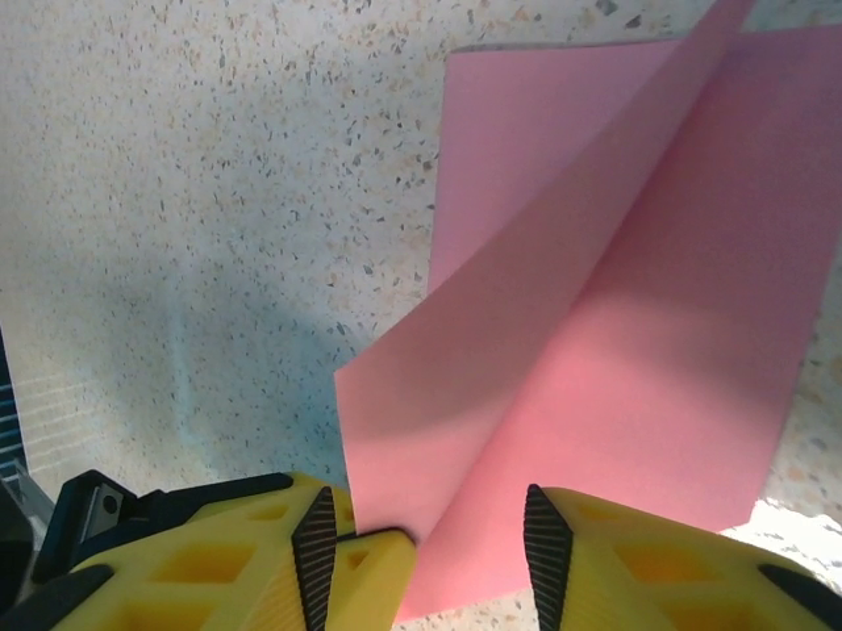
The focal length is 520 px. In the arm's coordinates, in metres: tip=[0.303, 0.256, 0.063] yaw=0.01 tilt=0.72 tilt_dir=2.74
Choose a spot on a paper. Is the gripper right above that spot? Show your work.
Paper: at (624, 371)
Where the gripper would land: (562, 420)
Offset right in the picture: about 0.015 m
Offset up in the picture: about 0.016 m
Picture right, in the arm's axes = (cos(yaw), sin(yaw)) = (cos(0.01), sin(0.01)) = (1.000, 0.010)
Picture up, in the arm's axes = (-sin(yaw), cos(yaw)) = (-0.010, 1.000)
Move = offset right * picture right + offset up * picture up = 0.015 * (1.000, 0.010) + 0.016 * (-0.010, 1.000) = (0.015, 0.016) m
Target = tip + move = (0.303, 0.256) + (0.015, 0.016) = (0.318, 0.272) m
Length of the move = sqrt(0.015^2 + 0.016^2) = 0.022 m
Lined up (within 0.02 m)? 0.022 >= 0.02, so no
